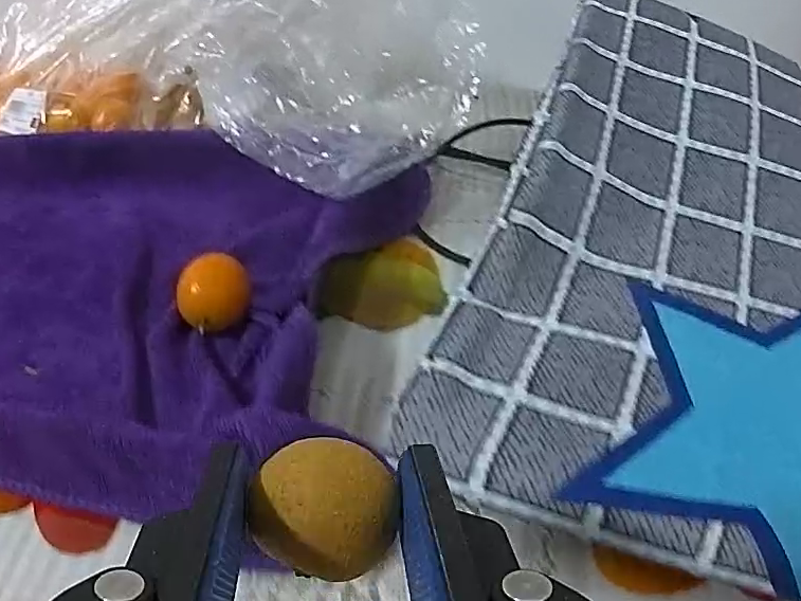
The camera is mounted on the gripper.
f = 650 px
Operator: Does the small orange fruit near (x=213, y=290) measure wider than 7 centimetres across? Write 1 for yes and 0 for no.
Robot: 0
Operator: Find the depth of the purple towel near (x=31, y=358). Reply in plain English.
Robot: It's roughly 27.3 centimetres from the lens.
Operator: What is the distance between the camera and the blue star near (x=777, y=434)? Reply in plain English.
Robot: Maybe 18.7 centimetres.
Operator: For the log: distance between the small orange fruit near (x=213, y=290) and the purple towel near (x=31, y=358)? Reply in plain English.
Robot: Approximately 9.2 centimetres.
